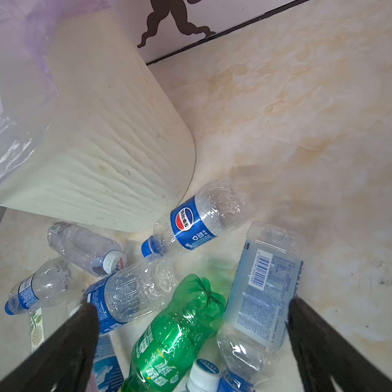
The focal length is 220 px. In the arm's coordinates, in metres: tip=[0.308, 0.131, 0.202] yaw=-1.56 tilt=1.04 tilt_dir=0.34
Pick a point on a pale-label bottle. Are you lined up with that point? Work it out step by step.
Pale-label bottle: at (261, 288)
Going straight down, the gripper lands at: (259, 310)
Error right in the image ≈ 0.004 m
Error up in the image ≈ 0.017 m
Image right, in the arm's axes = (cos(yaw), sin(yaw)) = (cos(-1.56), sin(-1.56)) = (0.011, -1.000)
Image up, in the arm's axes = (-sin(yaw), cos(yaw)) = (1.000, 0.011)
Move = error right · image right + error up · image up = 0.004 · (0.011, -1.000) + 0.017 · (1.000, 0.011) = (0.017, -0.004) m
New position = tip + move = (0.308, 0.131) + (0.017, -0.004) = (0.325, 0.127) m
Length of the move = √(0.017² + (-0.004)²) = 0.017 m
Lined up (within 0.02 m)? 0.017 < 0.02, so yes
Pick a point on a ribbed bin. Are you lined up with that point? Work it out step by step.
Ribbed bin: at (109, 136)
Going straight down, the gripper lands at: (259, 310)
Error right in the image ≈ -0.096 m
Error up in the image ≈ 0.140 m
Image right, in the arm's axes = (cos(yaw), sin(yaw)) = (cos(-1.56), sin(-1.56)) = (0.011, -1.000)
Image up, in the arm's axes = (-sin(yaw), cos(yaw)) = (1.000, 0.011)
Move = error right · image right + error up · image up = -0.096 · (0.011, -1.000) + 0.140 · (1.000, 0.011) = (0.139, 0.098) m
New position = tip + move = (0.308, 0.131) + (0.139, 0.098) = (0.447, 0.229) m
Length of the move = √(0.139² + 0.098²) = 0.170 m
Lined up (within 0.02 m)? 0.170 ≥ 0.02, so no
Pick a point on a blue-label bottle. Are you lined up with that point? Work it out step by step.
Blue-label bottle: at (193, 221)
Going straight down, the gripper lands at: (259, 310)
Error right in the image ≈ -0.063 m
Error up in the image ≈ 0.089 m
Image right, in the arm's axes = (cos(yaw), sin(yaw)) = (cos(-1.56), sin(-1.56)) = (0.011, -1.000)
Image up, in the arm's axes = (-sin(yaw), cos(yaw)) = (1.000, 0.011)
Move = error right · image right + error up · image up = -0.063 · (0.011, -1.000) + 0.089 · (1.000, 0.011) = (0.088, 0.064) m
New position = tip + move = (0.308, 0.131) + (0.088, 0.064) = (0.396, 0.195) m
Length of the move = √(0.088² + 0.064²) = 0.109 m
Lined up (within 0.02 m)? 0.109 ≥ 0.02, so no
